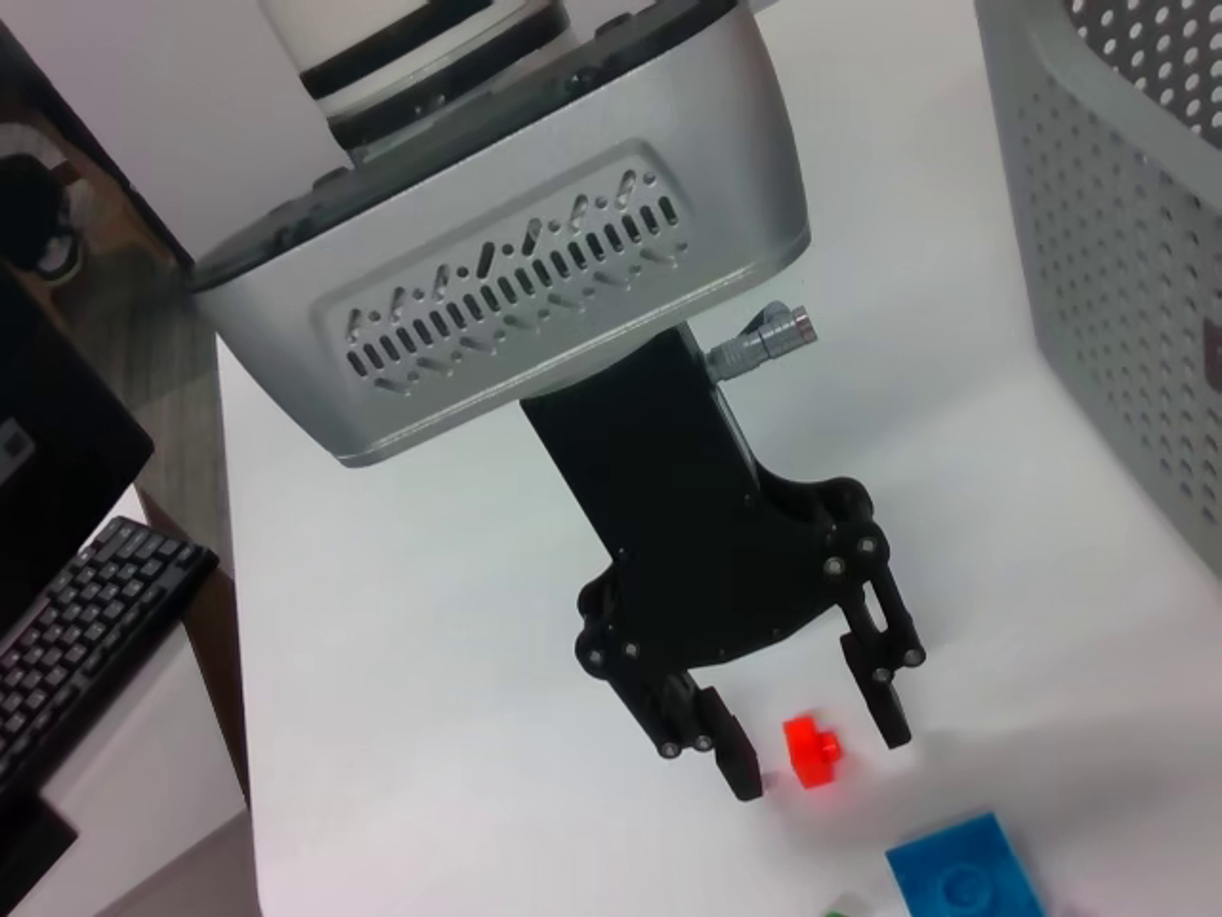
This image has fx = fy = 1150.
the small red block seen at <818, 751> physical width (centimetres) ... 1.7
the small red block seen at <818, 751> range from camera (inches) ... 13.4
